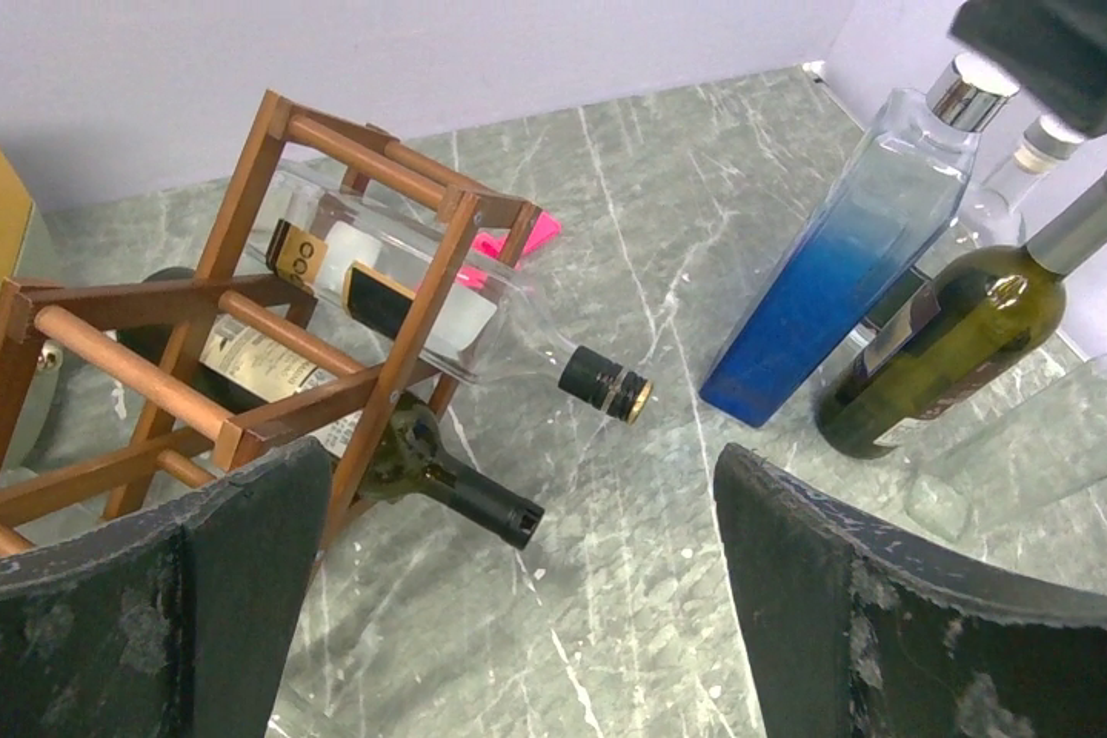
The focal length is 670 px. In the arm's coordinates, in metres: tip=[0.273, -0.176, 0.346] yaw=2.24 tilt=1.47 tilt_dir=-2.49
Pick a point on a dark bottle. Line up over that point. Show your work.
Dark bottle: pixel (437, 478)
Going straight down, the gripper lands at: (452, 682)
Error right in the picture ≈ -0.022 m
Error up in the picture ≈ 0.101 m
Picture right, in the arm's axes = (cos(yaw), sin(yaw)) = (cos(2.24), sin(2.24)) = (-0.620, 0.784)
Picture up, in the arm's axes = (-sin(yaw), cos(yaw)) = (-0.784, -0.620)
Move = error right × picture right + error up × picture up = -0.022 × (-0.620, 0.784) + 0.101 × (-0.784, -0.620) = (-0.066, -0.080) m
Goal = tip + move = (0.273, -0.176) + (-0.066, -0.080) = (0.207, -0.256) m
Length of the move = √((-0.066)² + (-0.080)²) = 0.104 m
Lined up before the move (within 0.02 m)? 0.104 ≥ 0.02, so no
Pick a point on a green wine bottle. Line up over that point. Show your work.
Green wine bottle: pixel (974, 329)
Going straight down, the gripper lands at: (452, 682)
Error right in the picture ≈ 0.303 m
Error up in the picture ≈ 0.188 m
Picture right, in the arm's axes = (cos(yaw), sin(yaw)) = (cos(2.24), sin(2.24)) = (-0.620, 0.784)
Picture up, in the arm's axes = (-sin(yaw), cos(yaw)) = (-0.784, -0.620)
Move = error right × picture right + error up × picture up = 0.303 × (-0.620, 0.784) + 0.188 × (-0.784, -0.620) = (-0.335, 0.121) m
Goal = tip + move = (0.273, -0.176) + (-0.335, 0.121) = (-0.062, -0.055) m
Length of the move = √((-0.335)² + 0.121²) = 0.356 m
Lined up before the move (within 0.02 m)? 0.356 ≥ 0.02, so no
